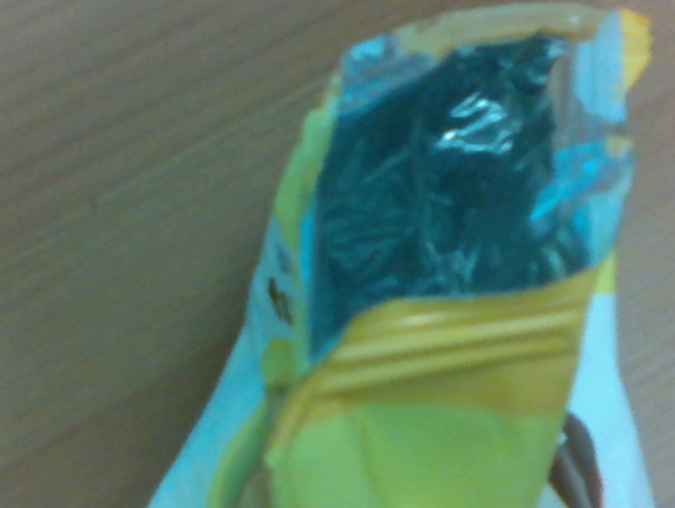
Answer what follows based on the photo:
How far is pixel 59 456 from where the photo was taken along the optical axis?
0.779 feet

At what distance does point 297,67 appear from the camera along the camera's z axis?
0.787ft

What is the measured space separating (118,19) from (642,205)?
0.110 m

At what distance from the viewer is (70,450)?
23.8cm

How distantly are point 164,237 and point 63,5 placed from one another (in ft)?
0.152

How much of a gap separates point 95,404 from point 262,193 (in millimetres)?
51

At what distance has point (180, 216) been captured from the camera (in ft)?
0.780

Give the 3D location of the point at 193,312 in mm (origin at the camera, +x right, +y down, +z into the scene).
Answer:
(-27, 11, 240)

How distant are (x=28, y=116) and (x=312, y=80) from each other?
54 millimetres

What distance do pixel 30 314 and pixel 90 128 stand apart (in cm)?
3.7

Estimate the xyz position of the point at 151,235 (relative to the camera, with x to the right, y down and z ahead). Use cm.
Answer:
(-3.5, -0.4, 23.7)

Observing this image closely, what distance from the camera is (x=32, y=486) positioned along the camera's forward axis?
237 millimetres

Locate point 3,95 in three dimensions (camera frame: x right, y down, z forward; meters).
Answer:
(-0.061, -0.029, 0.228)

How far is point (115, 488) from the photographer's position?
24.0cm

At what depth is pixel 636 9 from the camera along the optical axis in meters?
0.254

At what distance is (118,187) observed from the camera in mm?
235

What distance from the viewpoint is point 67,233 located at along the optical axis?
0.233 meters

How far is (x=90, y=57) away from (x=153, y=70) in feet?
0.038
